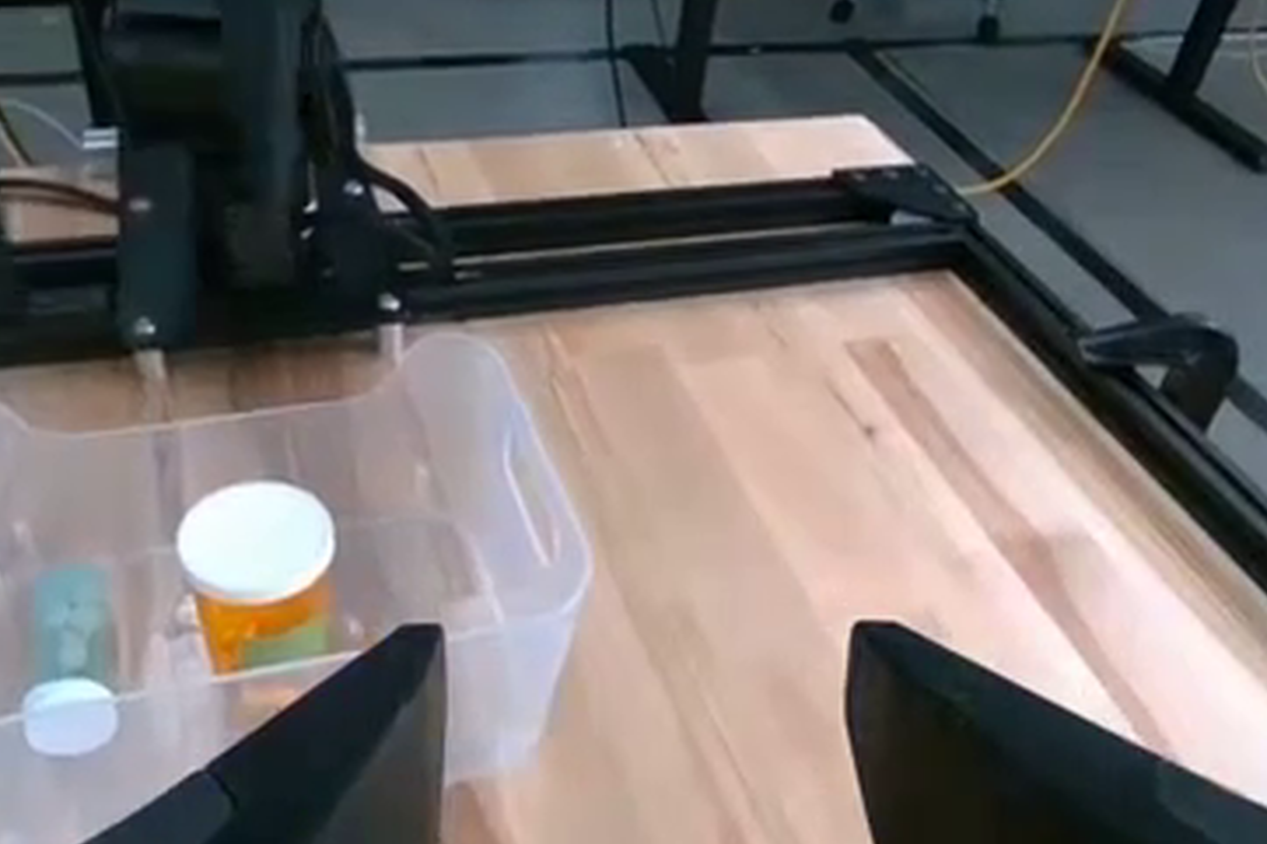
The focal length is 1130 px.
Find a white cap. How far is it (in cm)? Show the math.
Pixel: (257, 541)
Edges: (183, 567), (329, 518)
Size in pixels = √((329 - 183)² + (567 - 518)²) = 154 px
Actual size ≈ 4.4 cm
Distance from the camera = focal length × actual size / size in pixels = 1130 × 4.4 / 154 = 32.3 cm
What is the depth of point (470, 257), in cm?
56.2
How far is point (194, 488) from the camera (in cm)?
43.4
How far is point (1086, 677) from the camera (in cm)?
40.4
